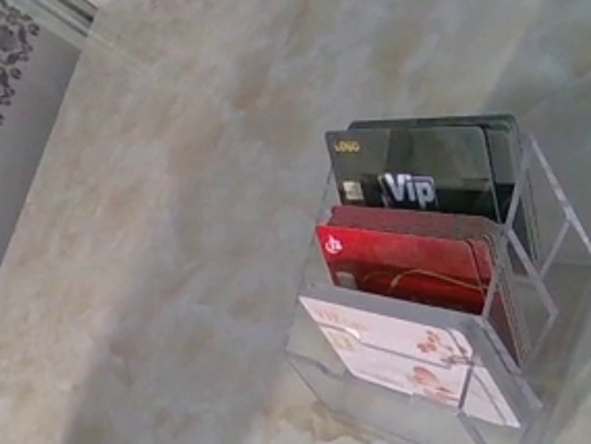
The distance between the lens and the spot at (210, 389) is 469 mm.
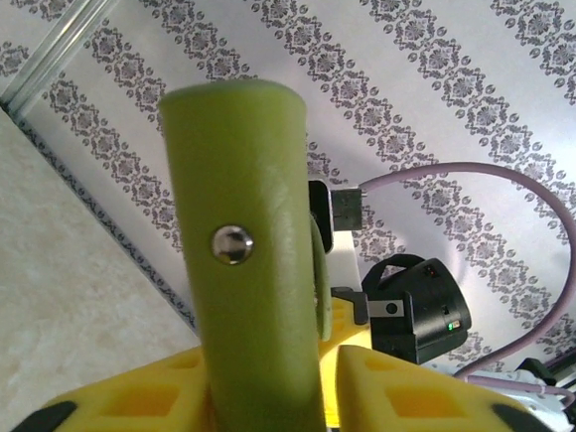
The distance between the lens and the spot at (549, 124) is 618 mm.
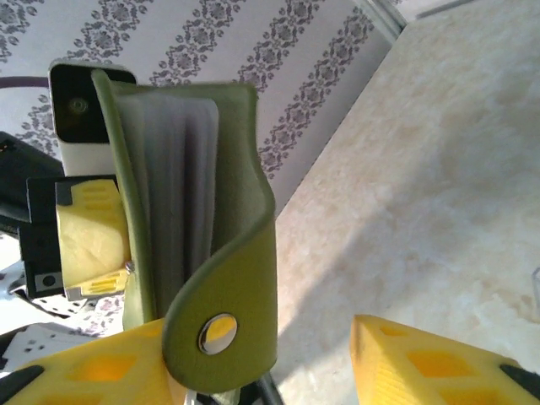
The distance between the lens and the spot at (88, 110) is 178 mm.
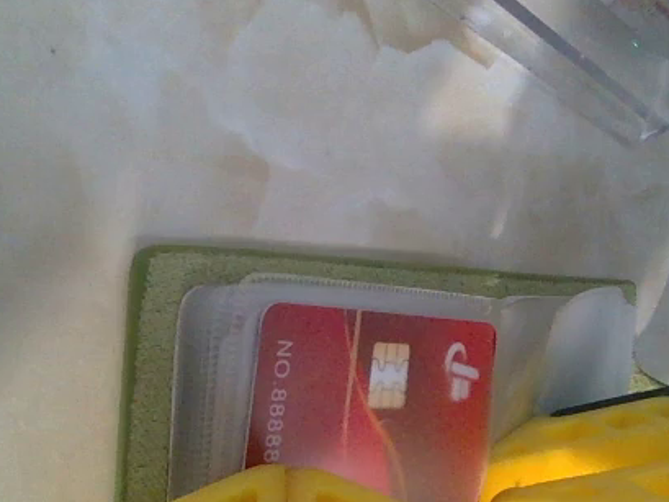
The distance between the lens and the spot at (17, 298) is 77 mm.
